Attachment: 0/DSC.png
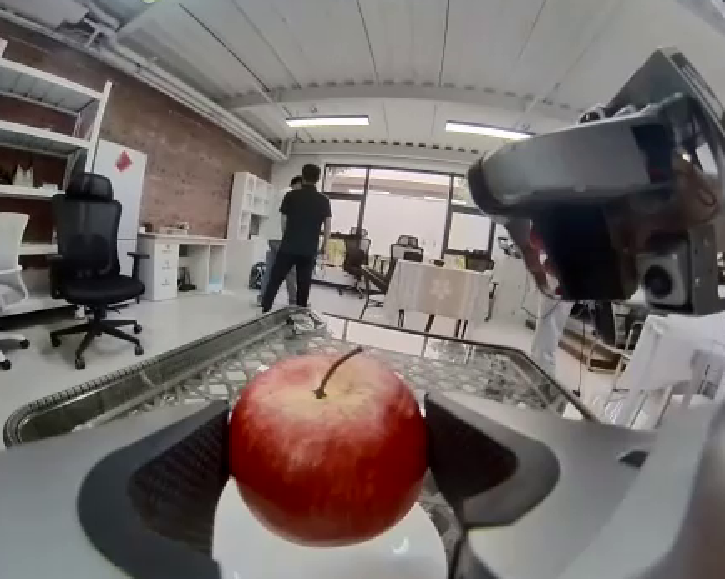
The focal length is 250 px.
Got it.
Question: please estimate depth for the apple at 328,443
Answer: 0.08 m.

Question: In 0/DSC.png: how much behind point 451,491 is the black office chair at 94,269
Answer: 0.95 m.

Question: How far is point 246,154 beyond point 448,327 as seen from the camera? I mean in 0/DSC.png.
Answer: 0.76 m.

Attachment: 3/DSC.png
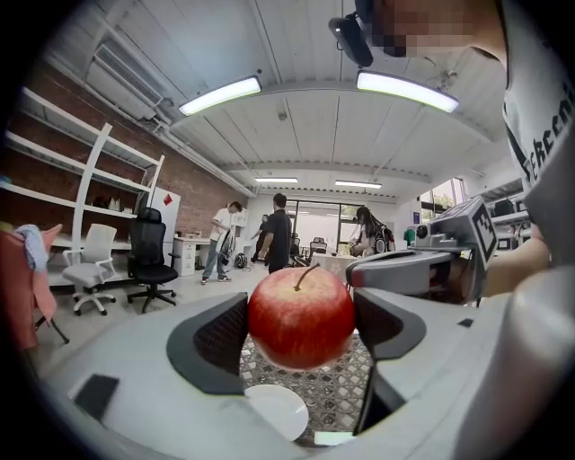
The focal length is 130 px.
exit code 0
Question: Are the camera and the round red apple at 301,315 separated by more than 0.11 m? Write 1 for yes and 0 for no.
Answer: 0

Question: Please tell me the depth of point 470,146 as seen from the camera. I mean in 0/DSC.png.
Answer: 3.58 m.

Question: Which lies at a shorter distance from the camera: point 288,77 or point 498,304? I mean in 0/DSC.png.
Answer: Point 288,77.

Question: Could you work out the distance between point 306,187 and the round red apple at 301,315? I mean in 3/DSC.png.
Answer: 4.48 m.

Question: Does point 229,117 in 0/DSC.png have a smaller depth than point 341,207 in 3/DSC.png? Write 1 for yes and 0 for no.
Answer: 1

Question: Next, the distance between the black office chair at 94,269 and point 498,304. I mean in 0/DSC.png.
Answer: 4.73 m.

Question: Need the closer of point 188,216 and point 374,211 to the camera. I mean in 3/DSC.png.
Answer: Point 188,216.

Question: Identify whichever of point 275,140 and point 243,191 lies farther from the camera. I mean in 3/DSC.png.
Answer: Point 243,191.

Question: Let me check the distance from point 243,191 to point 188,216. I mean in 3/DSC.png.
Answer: 2.04 m.

